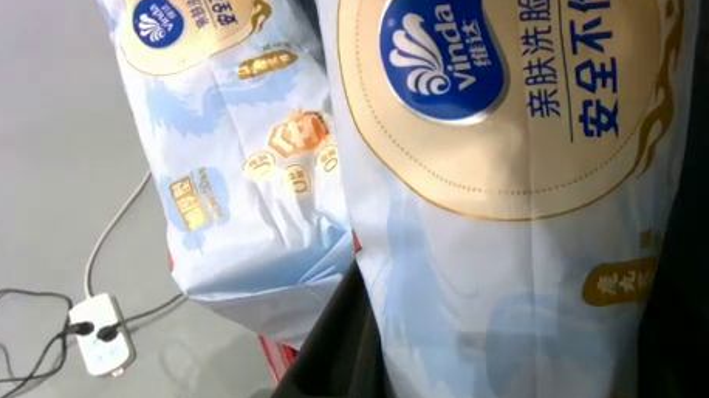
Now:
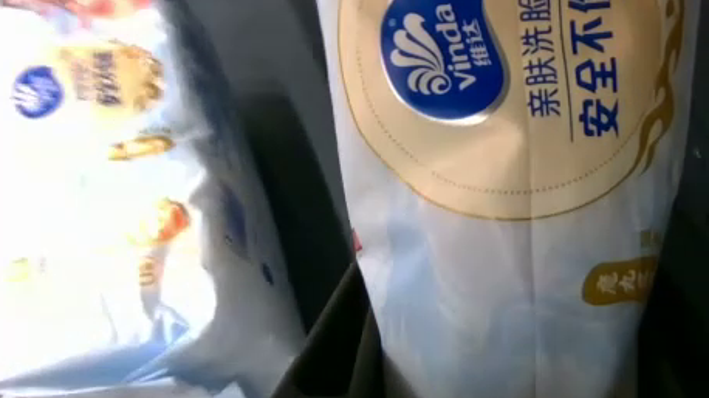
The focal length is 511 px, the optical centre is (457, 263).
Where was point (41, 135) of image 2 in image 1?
[167, 57]
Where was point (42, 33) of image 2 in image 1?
out of view
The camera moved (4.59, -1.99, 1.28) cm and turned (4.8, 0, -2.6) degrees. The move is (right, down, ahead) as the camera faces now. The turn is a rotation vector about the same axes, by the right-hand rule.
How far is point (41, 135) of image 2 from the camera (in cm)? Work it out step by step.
Match in image 1: (167, 57)
Lens distortion: small
Corrected for the turn = (167, 57) rotated by (-4.8, 0, 2.6) degrees = (184, 93)
Disparity in x = 184 - 41 = 143 px
Pixels from centre = 184 - 457 = -273 px
Depth = (focal length * move right - pixels from centre * move ahead) / disparity = (511 * 4.59 - (-273) * 1.28) / 143 = (2345.49 - (-349.44)) / 143 = 2694.93 / 143 = 18.8 cm
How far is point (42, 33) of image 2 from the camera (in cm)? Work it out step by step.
Match in image 1: out of view, so can't triangulate
Depth ≈ 21.1 cm
